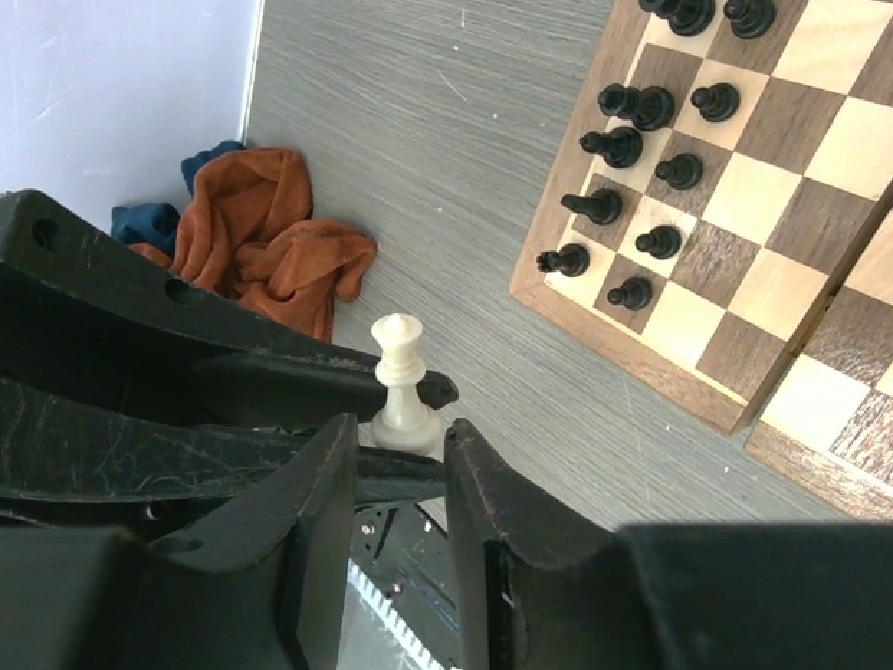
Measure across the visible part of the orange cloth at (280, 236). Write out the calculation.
True size ~ 15.8 cm
Endpoints: (195, 190), (361, 281)
Apparent size = sqrt((361 - 195)**2 + (281 - 190)**2) = 189 px
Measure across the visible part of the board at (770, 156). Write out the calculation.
True size ~ 14.6 cm
Endpoints: (600, 47), (877, 225)
Apparent size = sqrt((877 - 600)**2 + (225 - 47)**2) = 329 px
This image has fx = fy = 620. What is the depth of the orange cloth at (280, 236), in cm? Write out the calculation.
Distance from the camera = focal length * true size / apparent size = 620 * 15.8 / 189 = 51.8 cm
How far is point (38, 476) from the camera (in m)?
0.122
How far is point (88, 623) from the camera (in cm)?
3.3
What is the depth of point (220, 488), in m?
0.143
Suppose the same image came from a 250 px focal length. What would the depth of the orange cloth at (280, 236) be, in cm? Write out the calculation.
Distance from the camera = focal length * true size / apparent size = 250 * 15.8 / 189 = 20.9 cm
